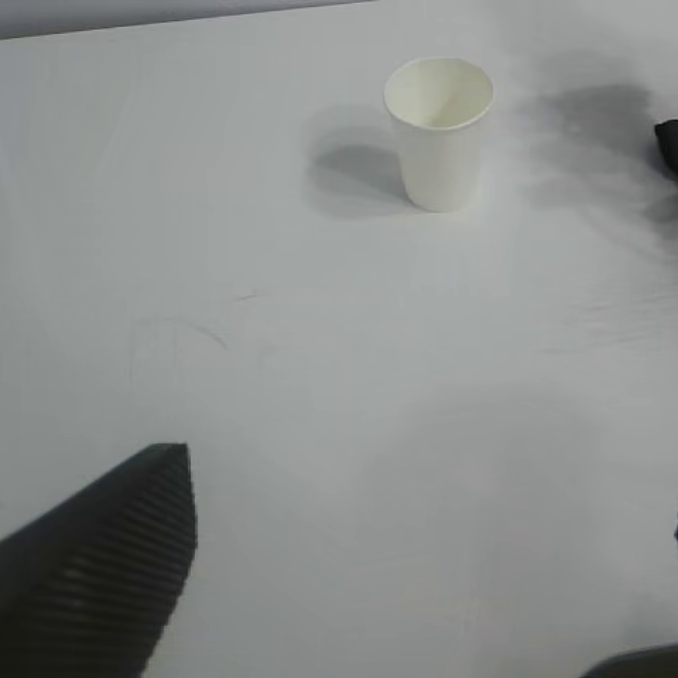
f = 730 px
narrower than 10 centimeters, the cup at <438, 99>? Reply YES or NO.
YES.
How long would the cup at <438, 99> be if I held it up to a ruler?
Roughly 9.9 centimeters.
